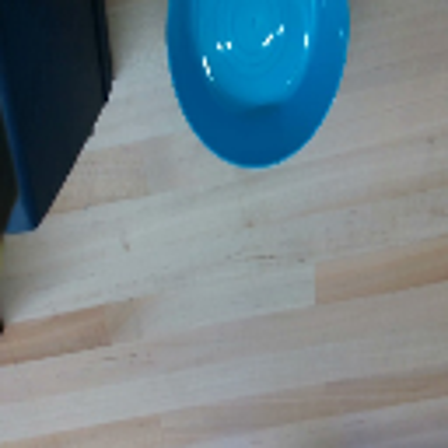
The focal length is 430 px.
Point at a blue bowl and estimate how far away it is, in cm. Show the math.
Location: (257, 71)
Opposite edges: (173, 84), (337, 84)
Size in pixels = 337 - 173 = 164 px
Actual size ≈ 11.7 cm
Depth = focal length · actual size / size in pixels = 430 · 11.7 / 164 = 30.7 cm
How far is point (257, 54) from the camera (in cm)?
32.5
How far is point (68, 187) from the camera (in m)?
0.35
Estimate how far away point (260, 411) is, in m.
0.44
